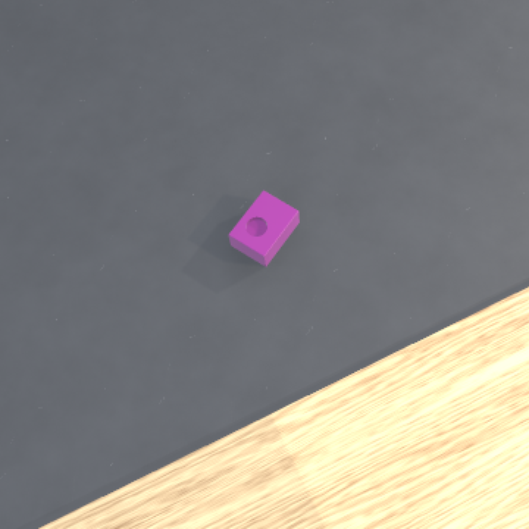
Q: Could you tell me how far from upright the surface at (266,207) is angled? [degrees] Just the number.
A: 90
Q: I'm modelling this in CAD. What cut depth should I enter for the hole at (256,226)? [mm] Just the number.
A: 6
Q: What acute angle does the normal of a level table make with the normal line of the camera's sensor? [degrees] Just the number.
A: 25
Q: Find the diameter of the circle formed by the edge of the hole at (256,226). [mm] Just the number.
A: 22
